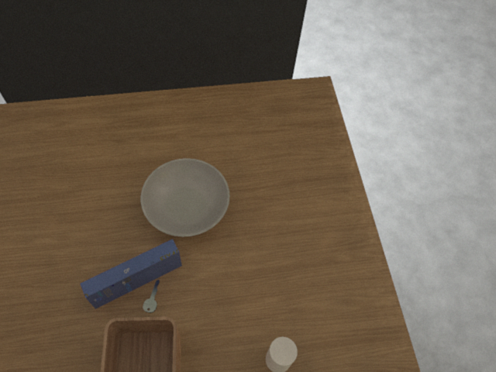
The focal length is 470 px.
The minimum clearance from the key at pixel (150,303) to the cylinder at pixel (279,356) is 6.8 inches.
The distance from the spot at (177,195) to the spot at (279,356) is 12.3 inches.
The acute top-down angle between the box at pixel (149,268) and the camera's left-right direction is 30°.
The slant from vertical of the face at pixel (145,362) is 90°.
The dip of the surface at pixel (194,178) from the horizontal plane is 37°.
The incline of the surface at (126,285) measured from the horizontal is 90°.
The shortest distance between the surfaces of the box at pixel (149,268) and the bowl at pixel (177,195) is 0.6 inches.
